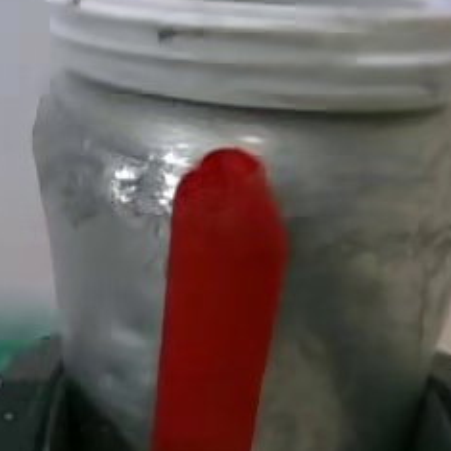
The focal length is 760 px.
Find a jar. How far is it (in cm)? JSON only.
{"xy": [252, 348], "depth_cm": 6.5}
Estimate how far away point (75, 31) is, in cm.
6.8
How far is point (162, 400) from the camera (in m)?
0.069
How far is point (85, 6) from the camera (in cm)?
6.6
